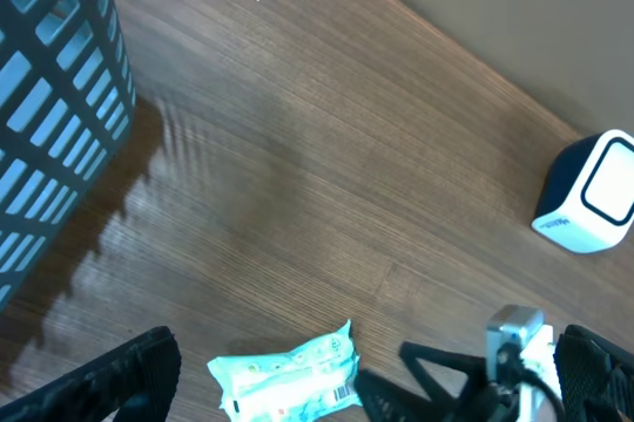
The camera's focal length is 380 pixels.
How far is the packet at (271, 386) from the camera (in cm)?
32.2
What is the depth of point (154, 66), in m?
0.353
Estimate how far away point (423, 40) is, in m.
0.455
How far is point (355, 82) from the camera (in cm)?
41.6
